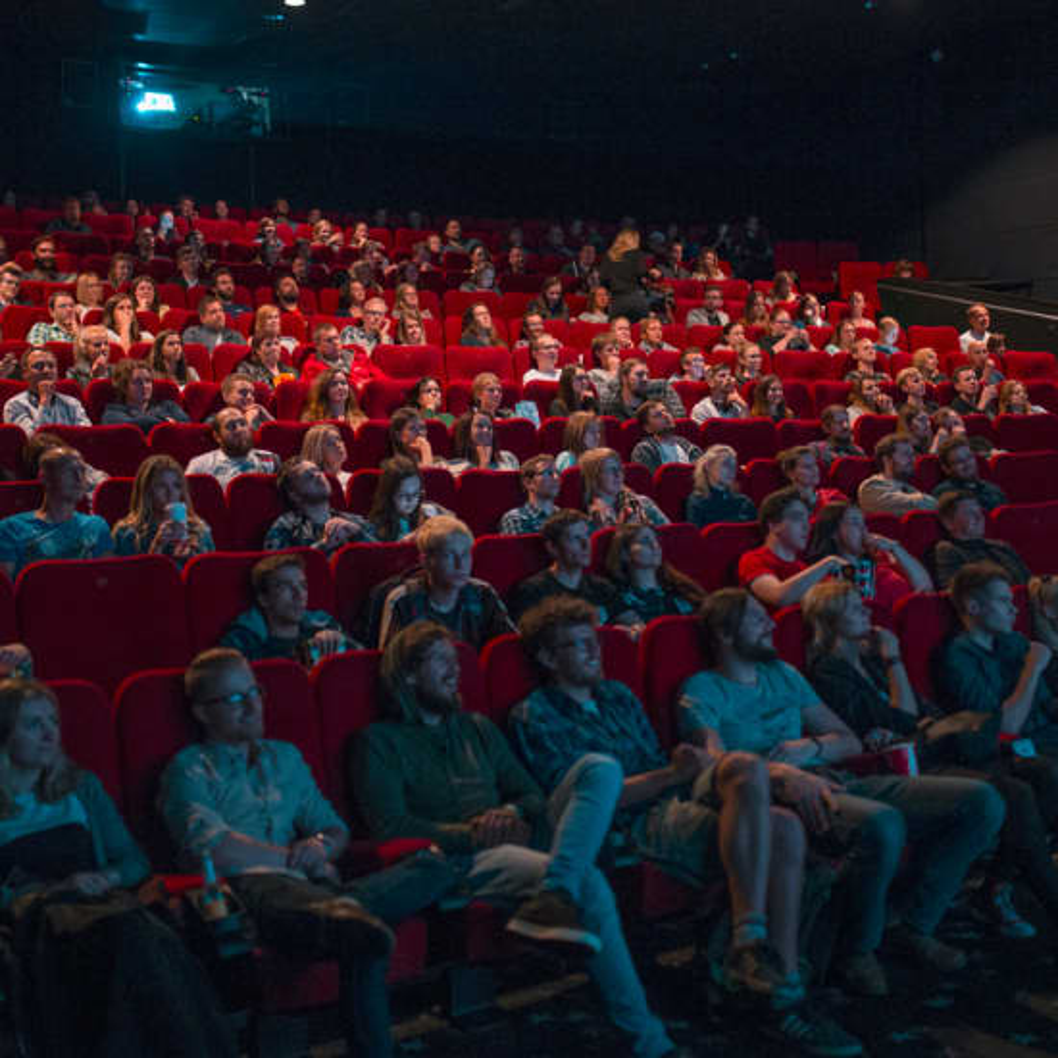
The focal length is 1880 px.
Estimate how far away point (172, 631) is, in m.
5.266
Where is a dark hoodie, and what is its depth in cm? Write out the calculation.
Pixel: (437, 776)
Edges: (352, 760), (543, 797)
Size in the image = √((543 − 352)² + (797 − 760)²) = 195 px
Real size ≈ 47.7 cm
Depth = focal length × real size ÷ size in the image = 1880 × 47.7 ÷ 195 = 459.9 cm
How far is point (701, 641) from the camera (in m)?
5.203
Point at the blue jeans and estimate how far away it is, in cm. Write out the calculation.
Pixel: (928, 835)
Edges: (847, 949), (968, 780)
Size in the image = √((968 − 847)² + (949 − 780)²) = 208 px
Real size ≈ 52.8 cm
Depth = focal length × real size ÷ size in the image = 1880 × 52.8 ÷ 208 = 477.2 cm
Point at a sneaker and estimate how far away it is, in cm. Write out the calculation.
Pixel: (554, 922)
Edges: (520, 906), (601, 945)
Size in the image = √((601 − 520)² + (945 − 906)²) = 90 px
Real size ≈ 20.1 cm
Depth = focal length × real size ÷ size in the image = 1880 × 20.1 ÷ 90 = 419.9 cm
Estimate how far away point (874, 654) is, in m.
5.414
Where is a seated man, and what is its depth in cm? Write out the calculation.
Pixel: (837, 801)
Edges: (703, 608), (964, 962)
Size in the image = √((964 − 703)² + (962 − 608)²) = 440 px
Real size ≈ 112.4 cm
Depth = focal length × real size ÷ size in the image = 1880 × 112.4 ÷ 440 = 480.3 cm
